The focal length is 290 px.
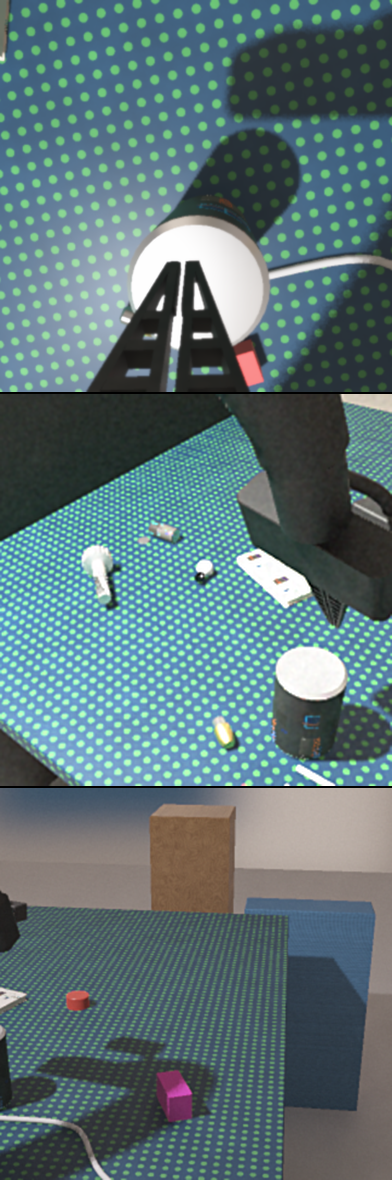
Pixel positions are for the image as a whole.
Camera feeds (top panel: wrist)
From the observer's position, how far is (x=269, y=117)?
24.2 cm

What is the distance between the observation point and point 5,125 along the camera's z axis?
26.2cm

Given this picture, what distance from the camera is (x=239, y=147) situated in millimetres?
247

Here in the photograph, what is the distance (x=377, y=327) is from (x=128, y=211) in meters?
0.241

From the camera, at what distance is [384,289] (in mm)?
249

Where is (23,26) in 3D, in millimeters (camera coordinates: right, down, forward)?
(-143, -141, 252)

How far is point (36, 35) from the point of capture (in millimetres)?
251

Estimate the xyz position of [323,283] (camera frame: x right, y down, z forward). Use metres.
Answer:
(0.112, 0.077, 0.253)

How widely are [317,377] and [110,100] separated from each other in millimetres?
305

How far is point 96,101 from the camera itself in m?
0.253

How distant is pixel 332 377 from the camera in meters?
0.261

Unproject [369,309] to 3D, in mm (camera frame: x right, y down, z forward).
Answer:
(152, 99, 252)

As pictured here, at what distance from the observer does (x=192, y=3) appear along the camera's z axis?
238 mm

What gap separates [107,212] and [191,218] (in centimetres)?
13.7

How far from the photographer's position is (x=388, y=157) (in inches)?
9.34
